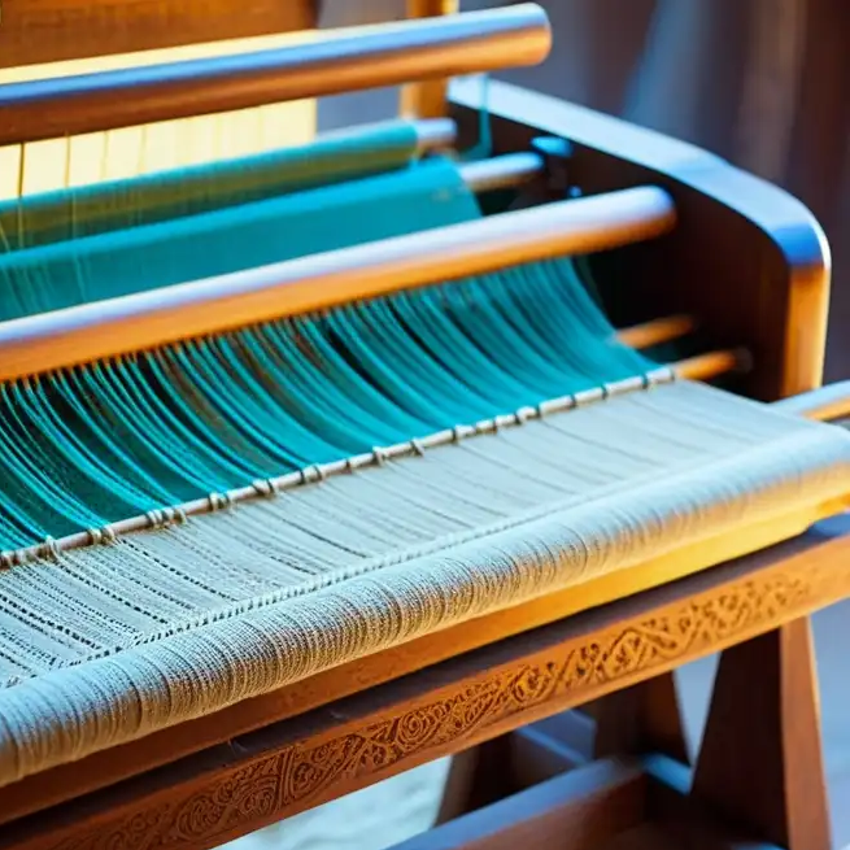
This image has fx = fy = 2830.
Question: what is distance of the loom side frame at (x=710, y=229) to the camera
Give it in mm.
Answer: 2032mm

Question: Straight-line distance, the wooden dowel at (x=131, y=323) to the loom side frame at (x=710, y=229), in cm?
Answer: 48cm

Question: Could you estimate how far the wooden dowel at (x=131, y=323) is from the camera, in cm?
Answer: 180cm

